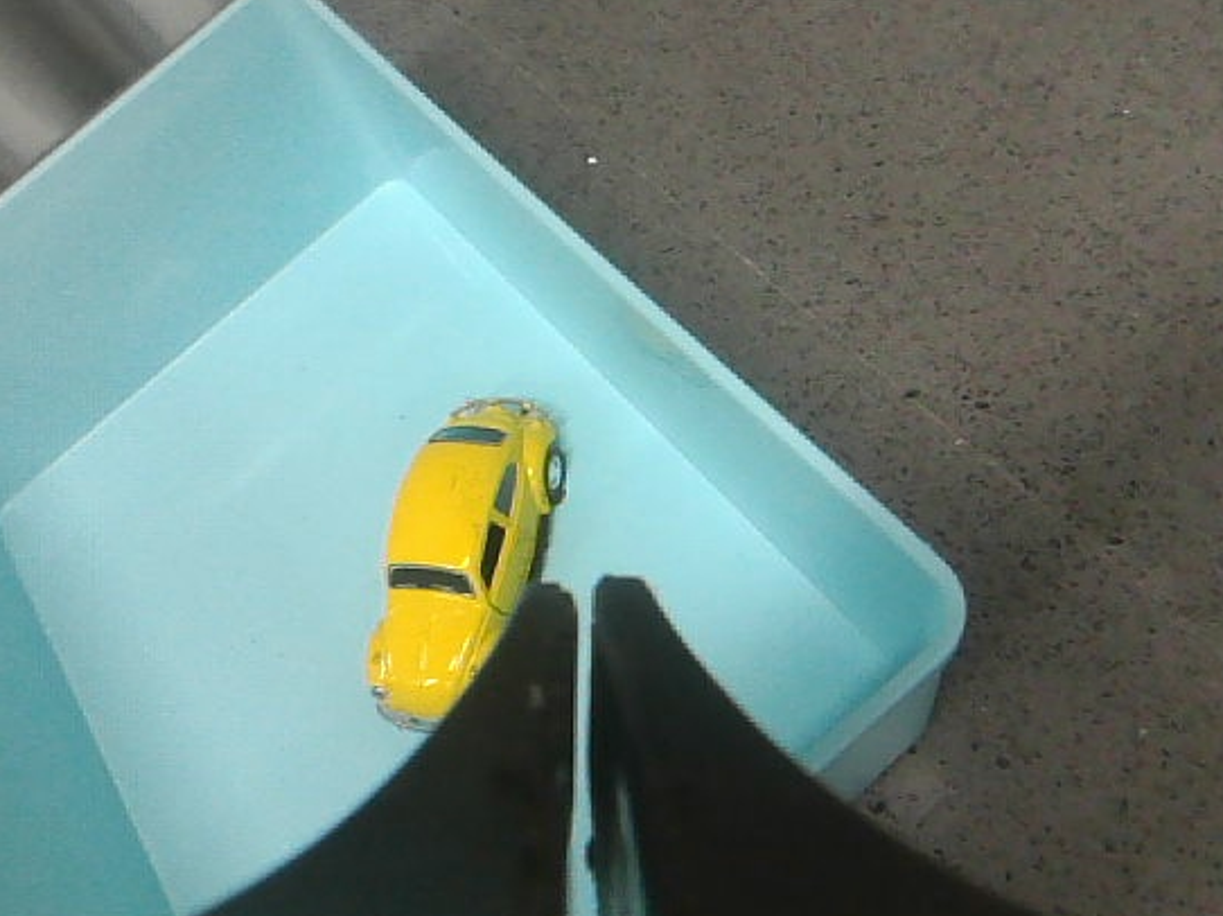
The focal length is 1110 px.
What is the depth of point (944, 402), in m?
0.358
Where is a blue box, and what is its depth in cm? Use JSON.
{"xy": [145, 404], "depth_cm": 45.0}
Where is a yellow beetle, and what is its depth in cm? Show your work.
Location: (479, 490)
Endpoints: (386, 717), (519, 401)
Apparent size = √((519 - 386)² + (717 - 401)²) = 343 px
Actual size ≈ 10.8 cm
Depth = focal length · actual size / apparent size = 1110 · 10.8 / 343 = 35.0 cm
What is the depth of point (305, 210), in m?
0.448
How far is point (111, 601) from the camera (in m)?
0.411
